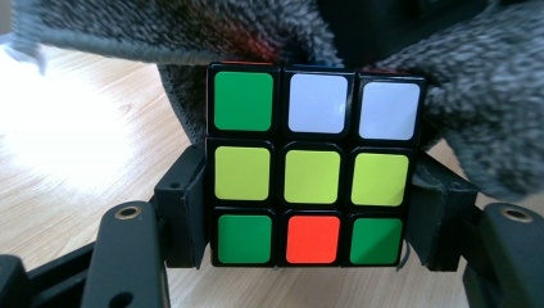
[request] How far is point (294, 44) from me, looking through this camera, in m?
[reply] 0.086
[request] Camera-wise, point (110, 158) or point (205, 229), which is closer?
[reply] point (205, 229)
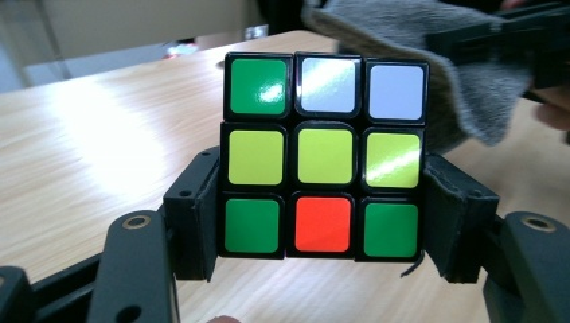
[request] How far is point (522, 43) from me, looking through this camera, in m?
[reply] 0.178
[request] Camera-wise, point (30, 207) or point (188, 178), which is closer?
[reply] point (188, 178)
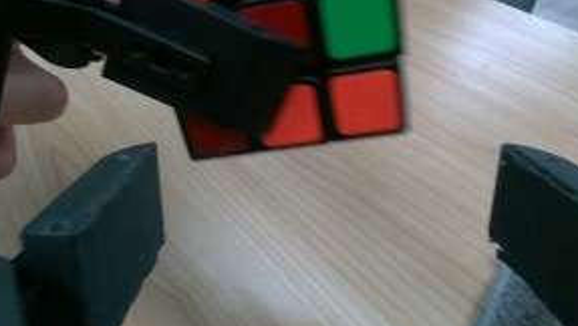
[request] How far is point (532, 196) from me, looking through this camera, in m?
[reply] 0.097
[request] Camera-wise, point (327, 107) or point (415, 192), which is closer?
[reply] point (327, 107)
